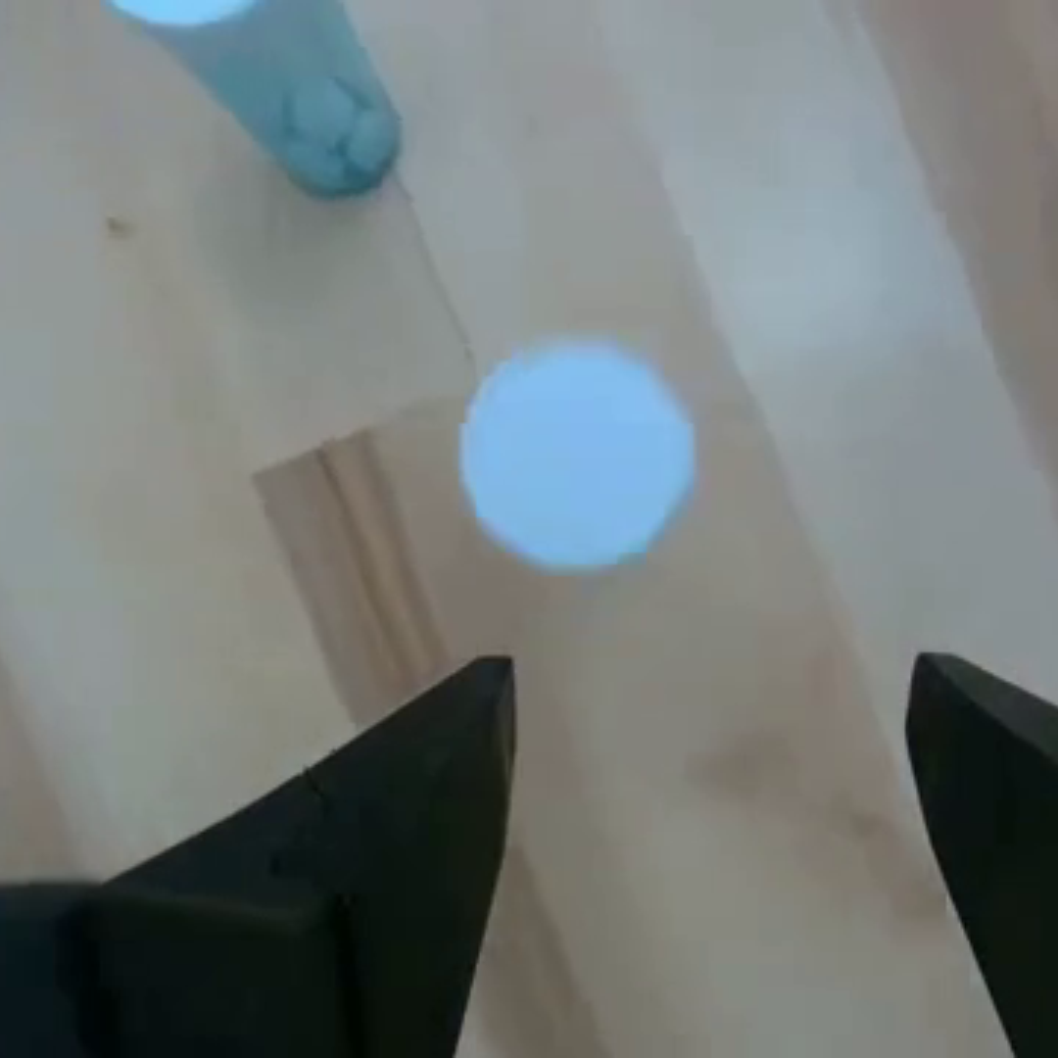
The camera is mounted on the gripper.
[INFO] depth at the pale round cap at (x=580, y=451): 10.9 centimeters
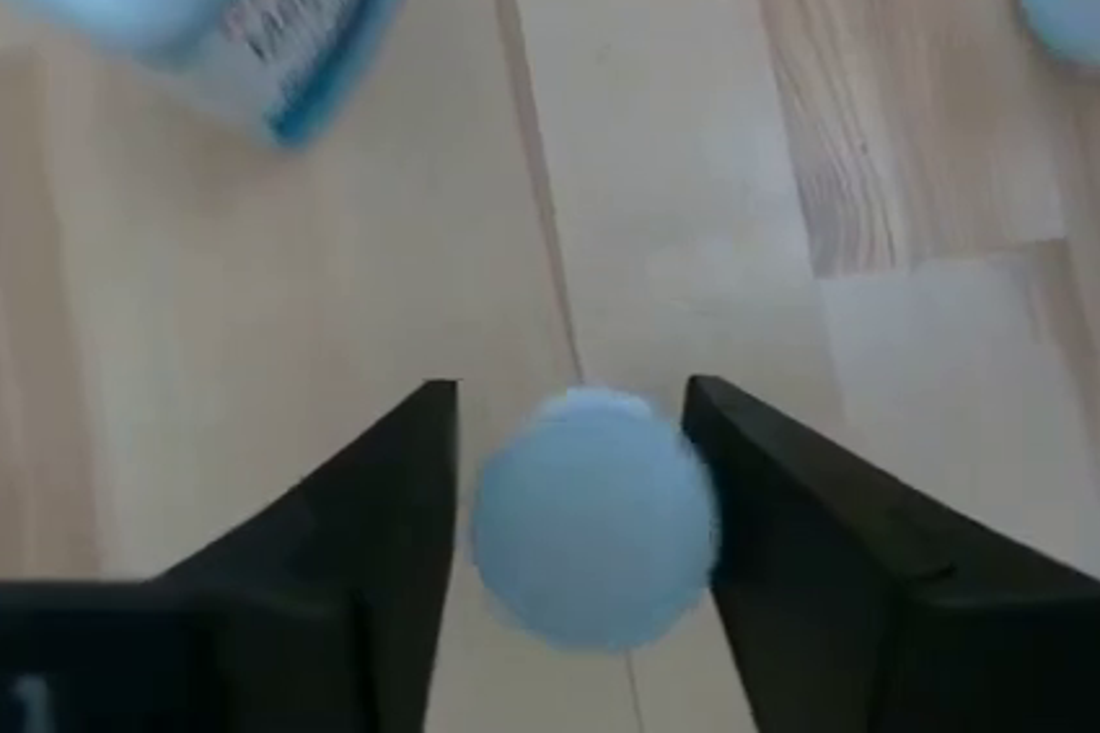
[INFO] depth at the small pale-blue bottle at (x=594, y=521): 8.8 centimeters
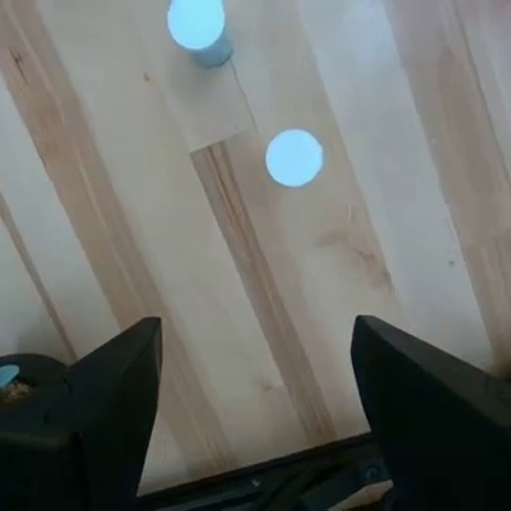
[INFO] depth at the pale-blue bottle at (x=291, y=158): 21.5 centimeters
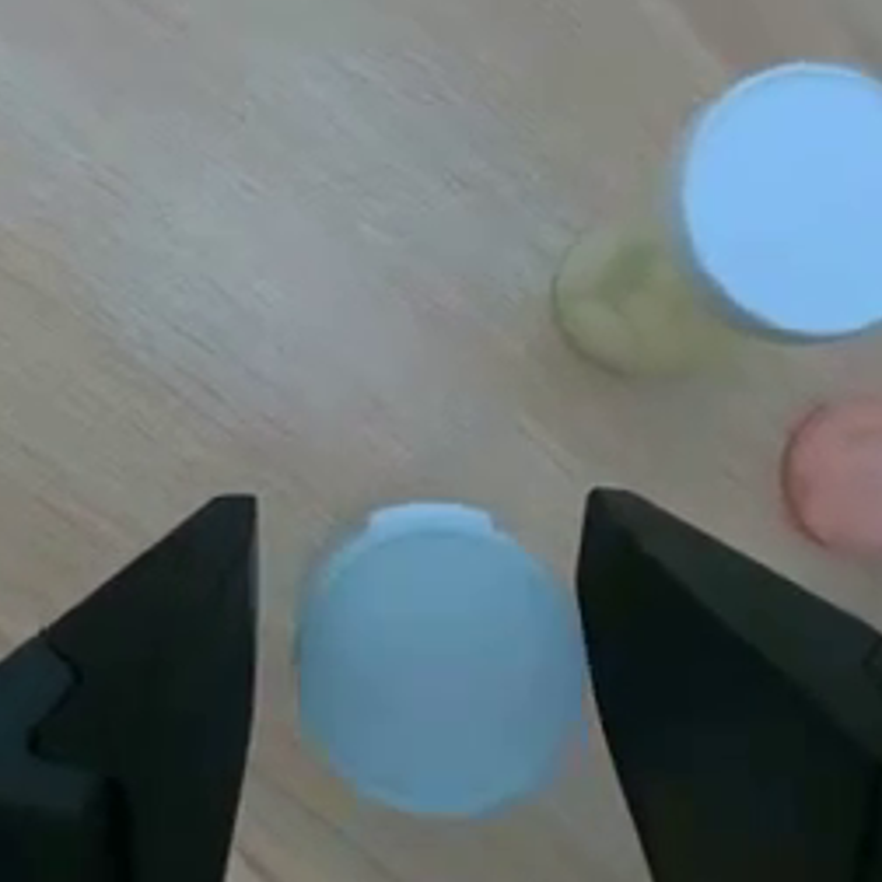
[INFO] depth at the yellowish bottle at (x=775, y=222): 10.5 centimeters
